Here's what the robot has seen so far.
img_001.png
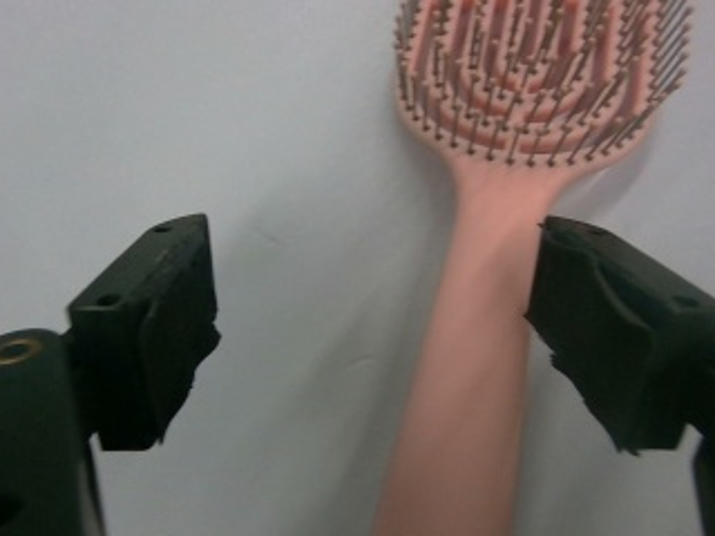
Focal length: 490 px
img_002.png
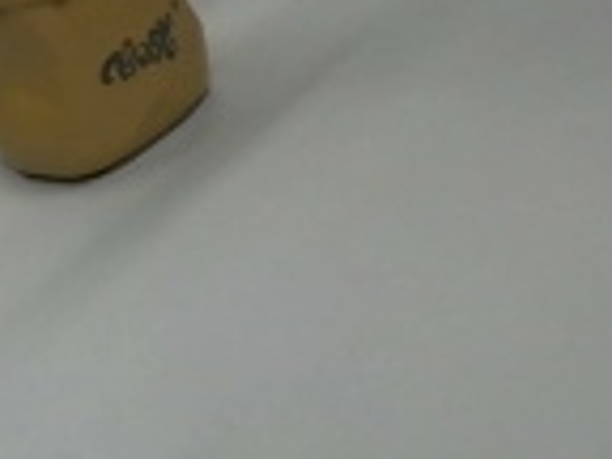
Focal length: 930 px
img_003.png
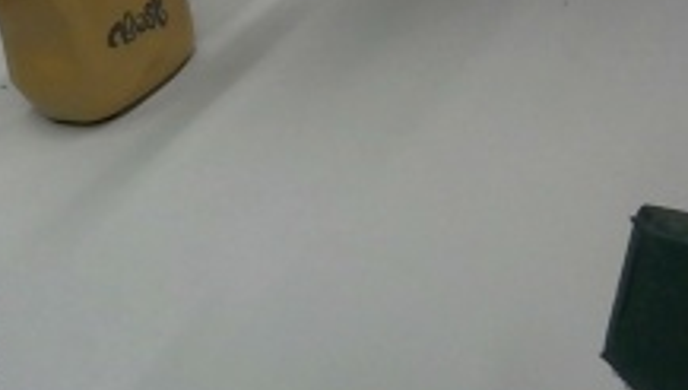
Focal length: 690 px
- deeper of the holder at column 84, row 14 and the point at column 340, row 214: holder at column 84, row 14
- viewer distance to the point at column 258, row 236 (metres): 0.22
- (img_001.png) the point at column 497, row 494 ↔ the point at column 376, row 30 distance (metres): 0.14
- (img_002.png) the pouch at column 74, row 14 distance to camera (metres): 0.28
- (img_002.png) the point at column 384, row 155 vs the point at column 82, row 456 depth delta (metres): 0.08
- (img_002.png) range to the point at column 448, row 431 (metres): 0.20
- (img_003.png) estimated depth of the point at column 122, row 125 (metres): 0.28
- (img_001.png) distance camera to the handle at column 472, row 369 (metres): 0.11
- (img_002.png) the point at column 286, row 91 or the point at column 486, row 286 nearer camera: point at column 486, row 286
